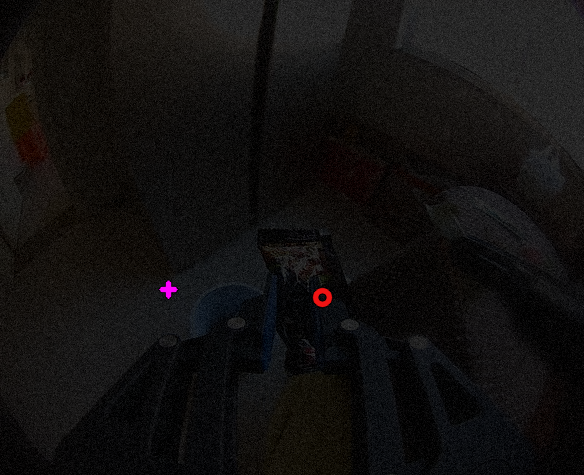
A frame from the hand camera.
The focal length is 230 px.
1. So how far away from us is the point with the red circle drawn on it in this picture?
9.5 cm
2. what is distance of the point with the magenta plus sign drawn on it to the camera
81.1 cm
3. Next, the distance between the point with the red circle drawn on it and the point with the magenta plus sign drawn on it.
92.5 cm
